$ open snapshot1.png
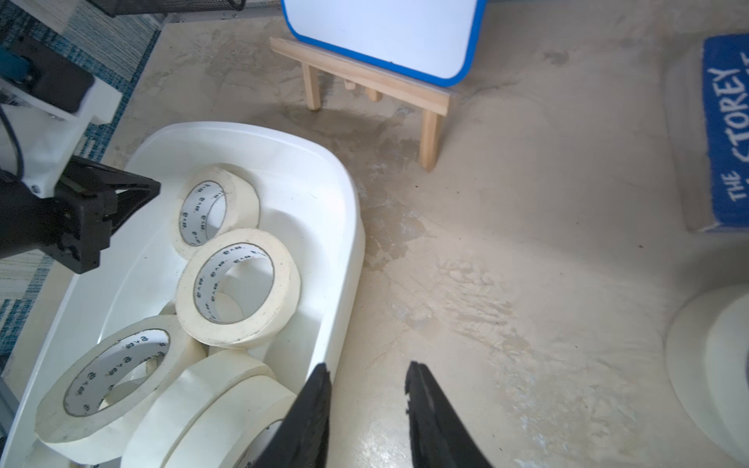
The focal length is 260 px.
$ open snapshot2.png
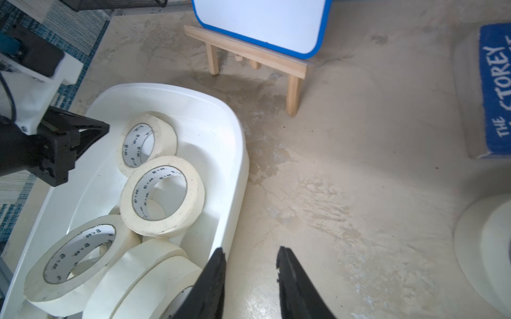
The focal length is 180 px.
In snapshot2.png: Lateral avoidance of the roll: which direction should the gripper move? Right
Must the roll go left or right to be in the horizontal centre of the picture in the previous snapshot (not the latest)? Right
